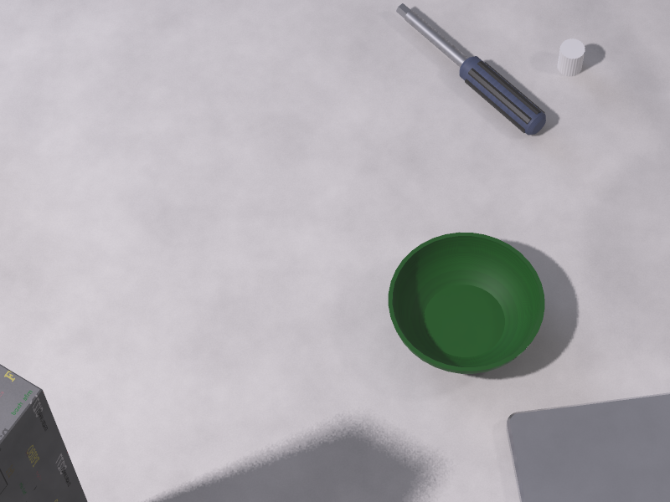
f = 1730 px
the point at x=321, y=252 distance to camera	1.3 m
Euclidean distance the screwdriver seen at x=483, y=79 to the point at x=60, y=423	0.4 m
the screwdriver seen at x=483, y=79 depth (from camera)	1.3 m
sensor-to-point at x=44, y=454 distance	0.9 m
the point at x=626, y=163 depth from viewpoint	1.3 m
